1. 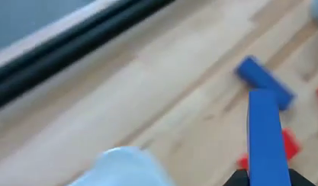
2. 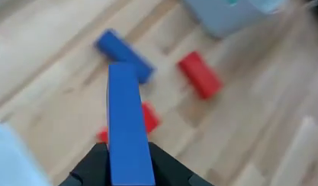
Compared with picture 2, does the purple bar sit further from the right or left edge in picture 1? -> Left
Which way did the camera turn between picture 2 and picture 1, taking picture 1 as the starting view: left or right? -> Right
